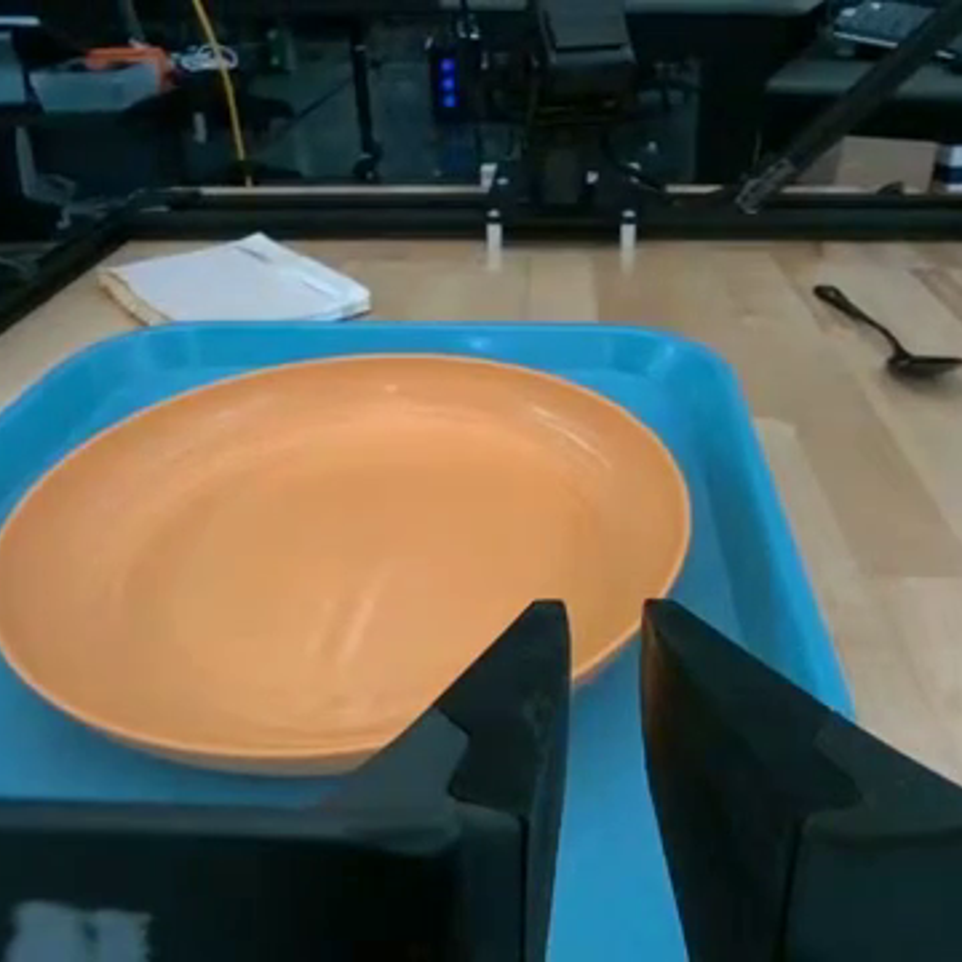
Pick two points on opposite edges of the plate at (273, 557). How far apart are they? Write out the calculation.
Actual span: about 24.5 cm
Edges: (19, 673), (652, 436)
Span in the image = sqrt((652 - 19)^2 + (673 - 436)^2) = 676 px
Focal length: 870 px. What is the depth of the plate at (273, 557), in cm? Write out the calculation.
Depth = focal length * actual span / span in the image = 870 * 24.5 / 676 = 31.5 cm
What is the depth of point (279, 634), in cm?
31.1
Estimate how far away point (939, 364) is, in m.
0.49
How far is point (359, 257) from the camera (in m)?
0.68
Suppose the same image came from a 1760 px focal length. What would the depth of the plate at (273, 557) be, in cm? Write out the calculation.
Depth = focal length * actual span / span in the image = 1760 * 24.5 / 676 = 63.8 cm
